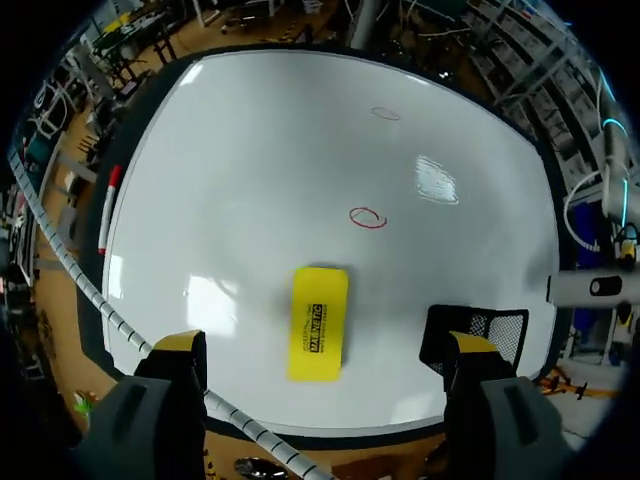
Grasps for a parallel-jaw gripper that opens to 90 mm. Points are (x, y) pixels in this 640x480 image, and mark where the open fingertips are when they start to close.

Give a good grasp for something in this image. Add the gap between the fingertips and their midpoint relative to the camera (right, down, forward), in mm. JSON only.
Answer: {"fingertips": [[279, 321], [351, 325]], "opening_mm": 71, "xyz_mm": [-9, 77, 195]}

